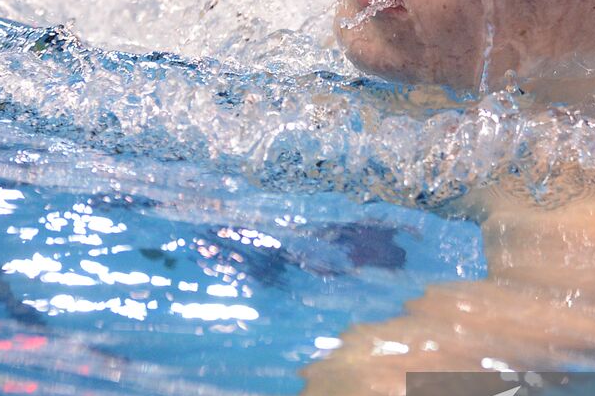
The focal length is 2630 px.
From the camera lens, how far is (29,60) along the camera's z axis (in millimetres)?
3597

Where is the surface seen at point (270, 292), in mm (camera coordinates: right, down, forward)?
(-30, 105, 2940)

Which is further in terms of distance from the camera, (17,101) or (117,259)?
(17,101)

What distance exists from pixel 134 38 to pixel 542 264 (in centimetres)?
139

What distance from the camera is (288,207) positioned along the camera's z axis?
3265mm

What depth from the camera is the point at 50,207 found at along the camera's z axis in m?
3.08

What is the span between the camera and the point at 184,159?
3.39 m

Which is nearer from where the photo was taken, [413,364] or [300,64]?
[413,364]

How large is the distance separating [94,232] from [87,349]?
36cm

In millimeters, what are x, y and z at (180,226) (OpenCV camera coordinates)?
(-137, 33, 3096)

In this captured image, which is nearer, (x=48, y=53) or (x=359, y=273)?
(x=359, y=273)

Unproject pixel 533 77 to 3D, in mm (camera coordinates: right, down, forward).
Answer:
(315, -161, 3506)

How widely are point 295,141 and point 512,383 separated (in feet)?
2.45

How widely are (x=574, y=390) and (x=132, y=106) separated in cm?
94

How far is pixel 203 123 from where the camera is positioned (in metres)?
3.44

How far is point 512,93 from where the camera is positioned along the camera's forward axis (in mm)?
3474

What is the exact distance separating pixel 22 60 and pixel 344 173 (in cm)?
51

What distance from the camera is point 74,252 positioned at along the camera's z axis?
2.97 meters

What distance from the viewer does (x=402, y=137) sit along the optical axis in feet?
11.2

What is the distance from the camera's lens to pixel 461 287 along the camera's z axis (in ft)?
9.78

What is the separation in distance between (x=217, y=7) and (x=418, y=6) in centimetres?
95
